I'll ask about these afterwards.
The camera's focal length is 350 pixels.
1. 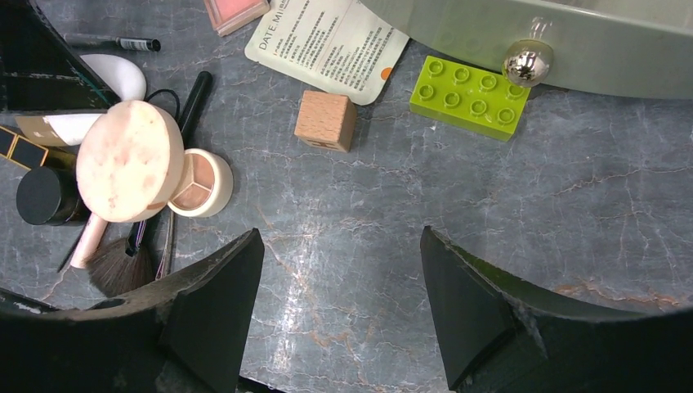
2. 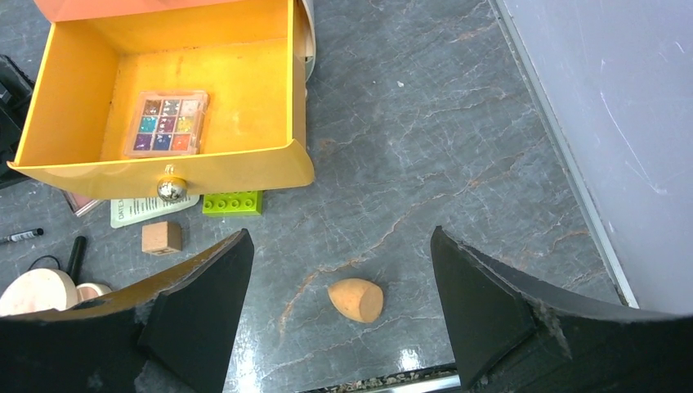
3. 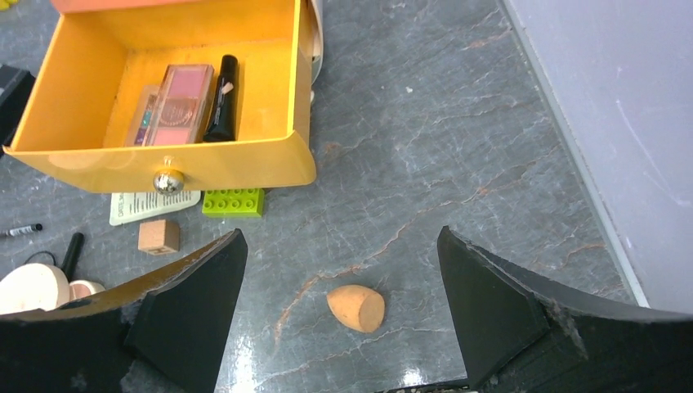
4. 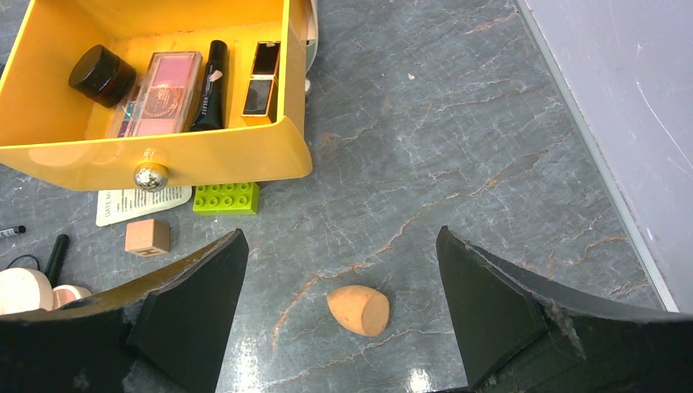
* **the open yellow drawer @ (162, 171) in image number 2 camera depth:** 10.9in
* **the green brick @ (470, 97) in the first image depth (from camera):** 8.2in
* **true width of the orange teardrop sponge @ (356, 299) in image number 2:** 2.0in
